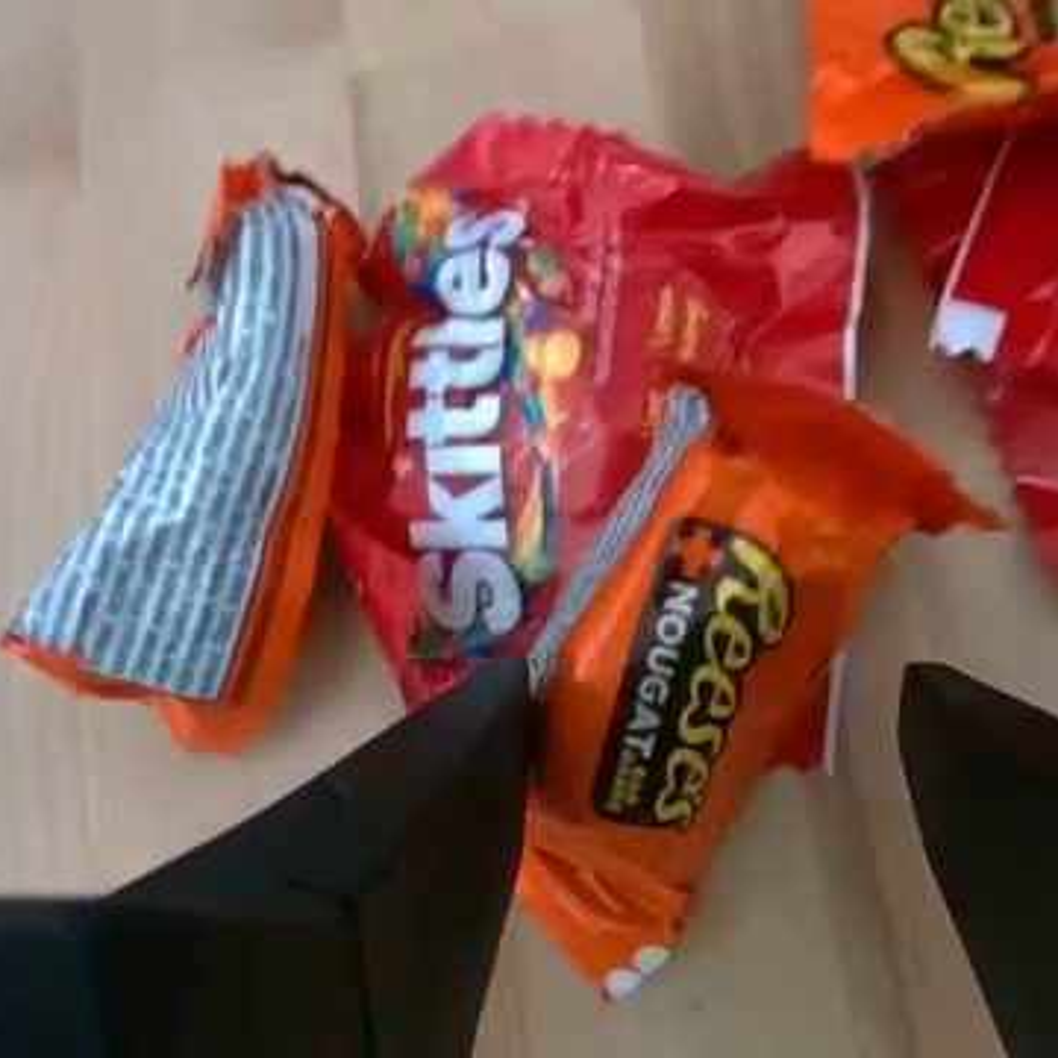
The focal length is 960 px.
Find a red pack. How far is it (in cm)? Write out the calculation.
Pixel: (571, 268)
Edges: (335, 522), (780, 162)
Apparent size = sqrt((780 - 335)^2 + (522 - 162)^2) = 572 px
Actual size: about 7.5 cm
Distance = focal length * actual size / apparent size = 960 * 7.5 / 572 = 12.6 cm
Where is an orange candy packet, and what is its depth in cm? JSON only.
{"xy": [924, 63], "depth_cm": 10.9}
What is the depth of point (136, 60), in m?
0.166
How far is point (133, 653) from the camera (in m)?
0.119
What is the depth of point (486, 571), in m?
0.116
